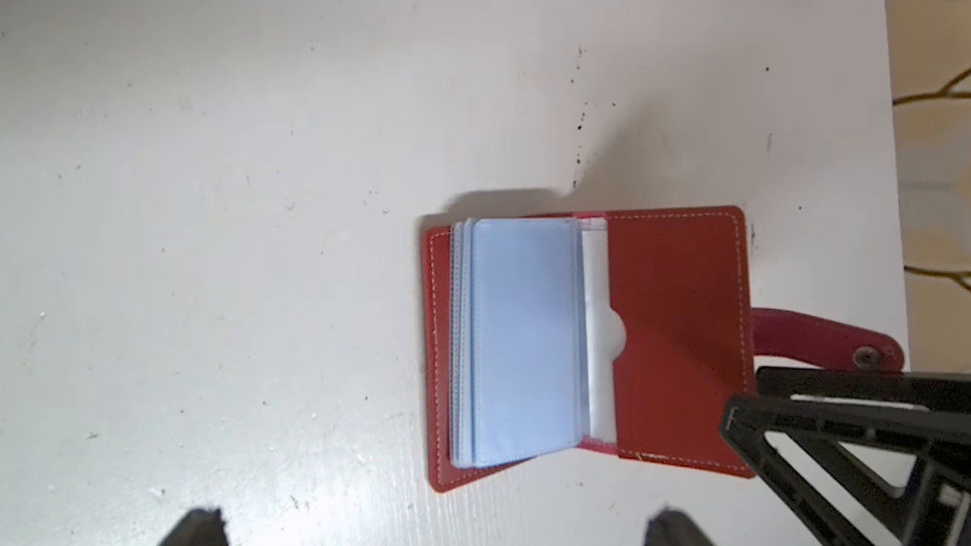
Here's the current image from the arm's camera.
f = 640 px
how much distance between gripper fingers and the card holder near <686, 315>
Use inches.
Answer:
I estimate 7.6 in.
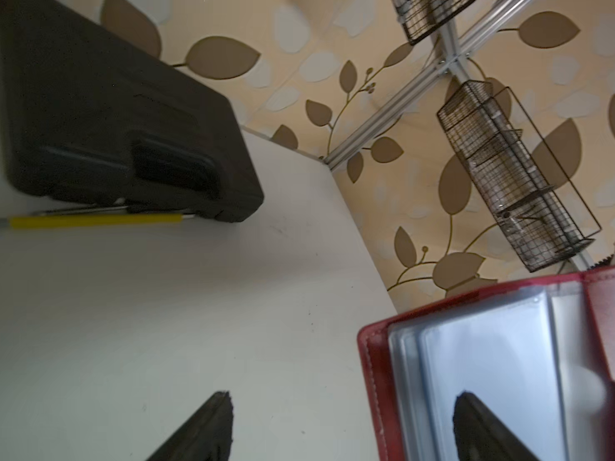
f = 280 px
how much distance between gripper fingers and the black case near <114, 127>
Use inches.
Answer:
I estimate 12.1 in.
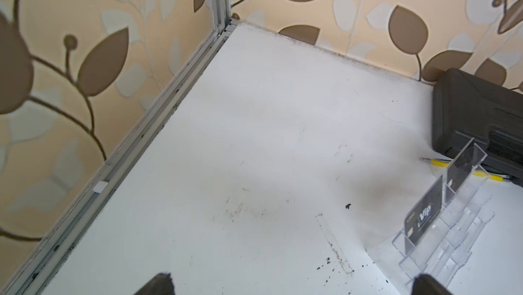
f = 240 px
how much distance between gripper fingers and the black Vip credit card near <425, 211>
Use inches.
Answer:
I estimate 9.8 in.
